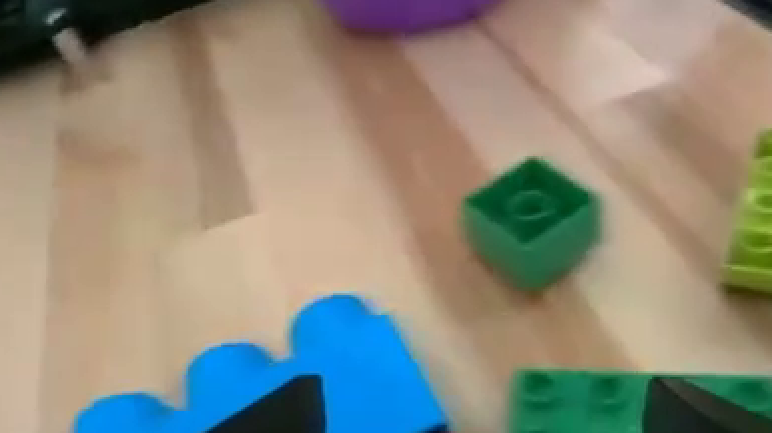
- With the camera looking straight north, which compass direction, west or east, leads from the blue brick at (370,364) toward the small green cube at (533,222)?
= east
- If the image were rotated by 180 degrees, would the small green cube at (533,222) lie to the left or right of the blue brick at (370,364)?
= left
